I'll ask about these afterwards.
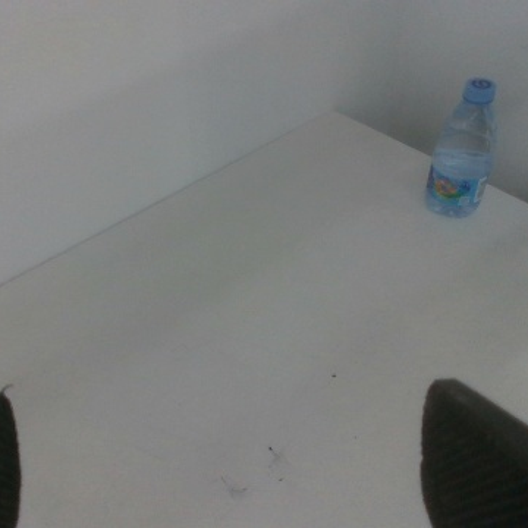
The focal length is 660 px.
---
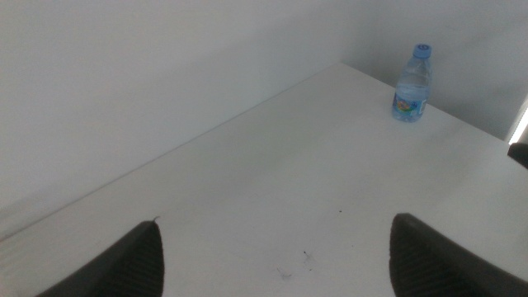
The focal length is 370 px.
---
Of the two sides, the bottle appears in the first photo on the right.
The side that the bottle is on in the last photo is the right.
